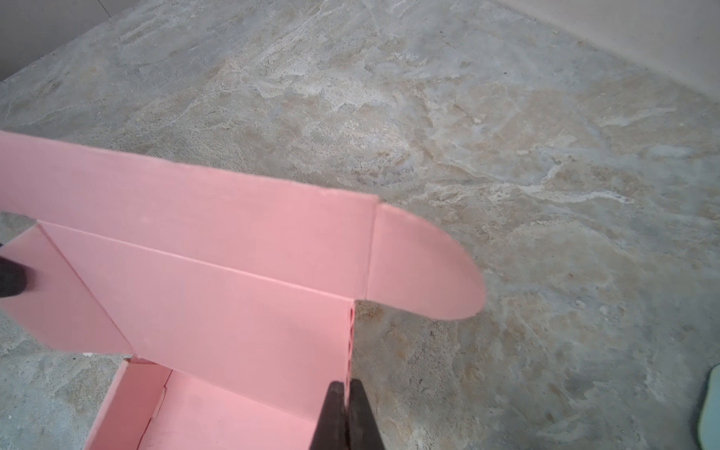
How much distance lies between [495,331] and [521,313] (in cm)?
2.6

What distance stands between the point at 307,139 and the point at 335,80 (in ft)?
0.285

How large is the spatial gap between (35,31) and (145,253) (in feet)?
1.918

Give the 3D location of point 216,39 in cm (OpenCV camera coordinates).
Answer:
(-19.8, -23.6, 37.3)

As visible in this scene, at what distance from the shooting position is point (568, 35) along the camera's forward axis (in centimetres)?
36.0

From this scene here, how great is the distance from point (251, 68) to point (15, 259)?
310 millimetres

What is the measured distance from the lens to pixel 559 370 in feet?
0.670

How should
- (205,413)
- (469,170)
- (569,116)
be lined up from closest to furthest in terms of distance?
(205,413)
(469,170)
(569,116)

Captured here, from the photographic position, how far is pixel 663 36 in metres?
0.335

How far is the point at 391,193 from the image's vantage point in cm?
26.8

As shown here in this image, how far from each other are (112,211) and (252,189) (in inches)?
2.38

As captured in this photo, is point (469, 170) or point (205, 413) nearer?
point (205, 413)

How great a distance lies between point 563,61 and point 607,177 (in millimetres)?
147

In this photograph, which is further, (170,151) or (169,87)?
(169,87)

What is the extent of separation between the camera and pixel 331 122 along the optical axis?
1.006ft

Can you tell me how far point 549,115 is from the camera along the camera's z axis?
1.003 ft

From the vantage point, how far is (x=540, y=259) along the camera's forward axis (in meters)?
0.240

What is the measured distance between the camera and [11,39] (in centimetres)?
38.3

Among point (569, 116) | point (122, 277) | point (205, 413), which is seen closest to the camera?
point (122, 277)

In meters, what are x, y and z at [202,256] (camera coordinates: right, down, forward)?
(-0.055, 0.010, 0.090)

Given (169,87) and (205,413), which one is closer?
(205,413)

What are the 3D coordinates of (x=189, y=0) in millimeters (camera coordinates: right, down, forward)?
(-261, -319, 414)

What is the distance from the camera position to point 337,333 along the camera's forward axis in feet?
0.319
